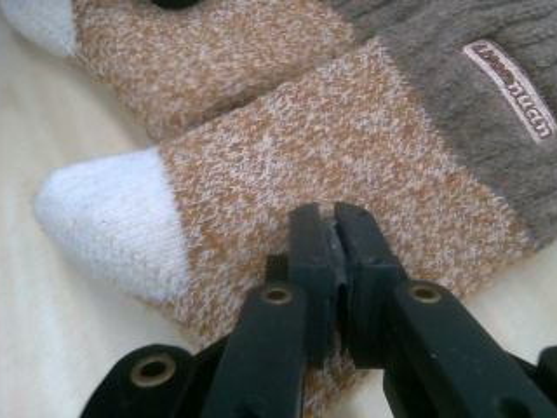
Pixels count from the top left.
* **viewer distance to the spot at pixel (321, 310):** 3 inches
* **the small woven label at (512, 89) depth:** 5 inches
* **the spot at pixel (437, 32) observed depth:** 5 inches
